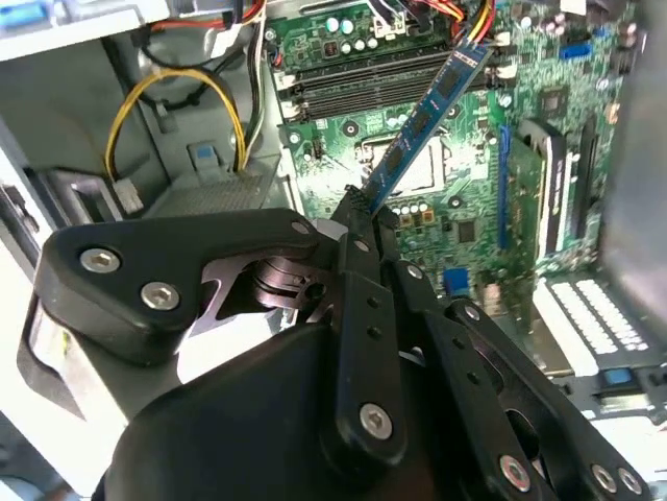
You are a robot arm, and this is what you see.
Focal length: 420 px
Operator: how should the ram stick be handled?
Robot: hold it by its edges and avoid touching the metal contacts.
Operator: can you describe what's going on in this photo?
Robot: a black gripper is holding a blue stick of ram inside an open computer case. behind it is a green circuit board with memory slots and a square socket. some coloured cables run along the top and left side of the case.
Operator: Please give distance of the point at (20, 299) from the motherboard at (527, 157).
Robot: 30cm
Operator: How much is the distance from the point at (392, 335) to the point at (191, 119)?
Robot: 29cm
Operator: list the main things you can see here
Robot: gripper, ram stick, motherboard, memory slots, cables, computer case
